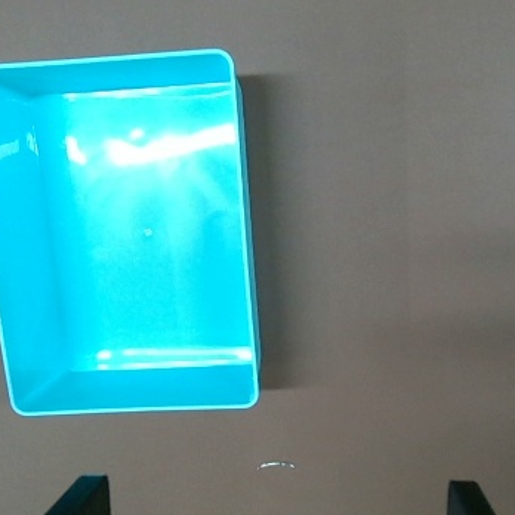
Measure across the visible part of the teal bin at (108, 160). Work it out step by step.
Physical span ≈ 32.3 cm
Edges: (97, 58), (122, 409)
Span in pixels = √((122 − 97)² + (409 − 58)²) = 352 px
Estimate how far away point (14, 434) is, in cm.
66.3
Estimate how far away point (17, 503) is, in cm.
68.1
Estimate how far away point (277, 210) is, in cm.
60.6
